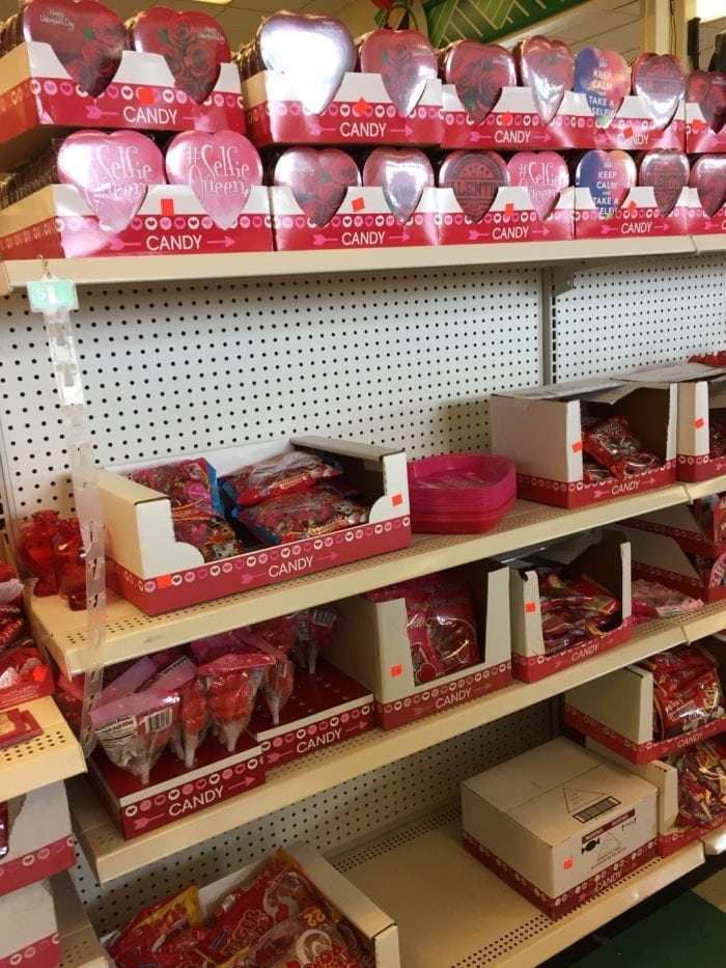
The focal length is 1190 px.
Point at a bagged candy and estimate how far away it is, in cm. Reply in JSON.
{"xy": [302, 515], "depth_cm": 155.0}
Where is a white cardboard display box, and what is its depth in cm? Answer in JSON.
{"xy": [198, 580], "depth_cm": 140.2}
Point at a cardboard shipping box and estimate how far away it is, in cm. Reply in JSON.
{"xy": [559, 823], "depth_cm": 185.9}
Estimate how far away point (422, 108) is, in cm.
155.7
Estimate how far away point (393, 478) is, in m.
1.53
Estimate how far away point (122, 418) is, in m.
1.68
